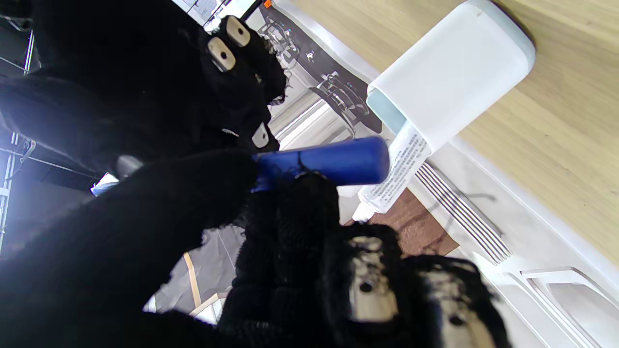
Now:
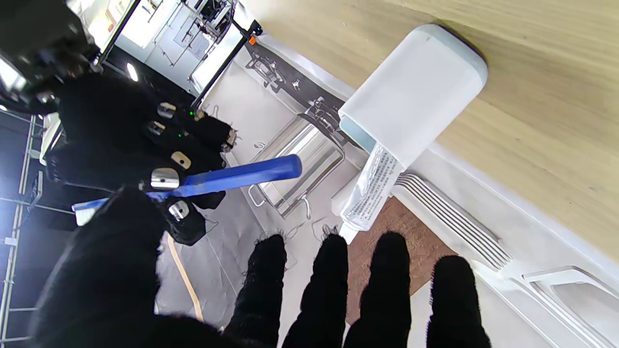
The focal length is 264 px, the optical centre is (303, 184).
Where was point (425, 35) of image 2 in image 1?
[475, 9]
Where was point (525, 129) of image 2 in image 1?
[559, 125]
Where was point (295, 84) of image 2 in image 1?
[309, 55]
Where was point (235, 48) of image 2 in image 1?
[248, 9]
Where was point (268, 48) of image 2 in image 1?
[283, 13]
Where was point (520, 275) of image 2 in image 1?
[518, 271]
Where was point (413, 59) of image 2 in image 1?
[458, 35]
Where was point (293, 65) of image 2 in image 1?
[308, 35]
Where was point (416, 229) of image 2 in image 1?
[420, 217]
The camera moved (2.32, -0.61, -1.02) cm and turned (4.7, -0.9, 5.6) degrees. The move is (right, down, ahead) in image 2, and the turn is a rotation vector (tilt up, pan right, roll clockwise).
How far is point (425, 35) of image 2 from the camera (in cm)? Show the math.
In image 1: (475, 9)
Lens distortion: small
Without the rotation = (475, 9) rotated by (-4.7, 0.9, -5.6) degrees = (456, 22)
Parallax in x = 456 − 425 = 31 px
Pixels from centre = 456 − 303 = 153 px
Depth = (focal length × move right − pixels from centre × move ahead) / parallax = (264 × 2.32 − 153 × (-1.02)) / 31 = (612.48 − (-156.06)) / 31 = 768.54 / 31 = 24.8 cm
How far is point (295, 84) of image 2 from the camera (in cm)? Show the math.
In image 1: (309, 55)
Lens distortion: small
Without the rotation = (309, 55) rotated by (-4.7, 0.9, -5.6) degrees = (302, 81)
Parallax in x = 302 − 295 = 7 px, too small to triangulate
Estimated depth ≈ 85.1 cm
